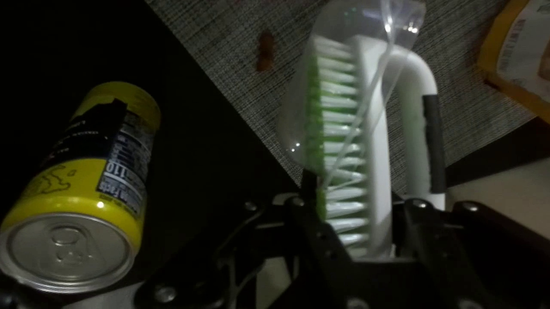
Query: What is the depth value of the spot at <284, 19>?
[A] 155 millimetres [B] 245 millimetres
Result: B
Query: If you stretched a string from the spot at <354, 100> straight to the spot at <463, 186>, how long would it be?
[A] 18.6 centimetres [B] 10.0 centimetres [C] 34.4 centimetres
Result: C
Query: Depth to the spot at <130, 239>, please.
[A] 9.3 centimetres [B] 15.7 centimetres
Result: B
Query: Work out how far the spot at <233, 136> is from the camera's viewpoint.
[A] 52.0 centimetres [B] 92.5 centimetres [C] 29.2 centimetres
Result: C
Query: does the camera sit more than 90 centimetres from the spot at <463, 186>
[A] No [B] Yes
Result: A
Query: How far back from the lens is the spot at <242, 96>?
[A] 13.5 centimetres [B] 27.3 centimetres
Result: B
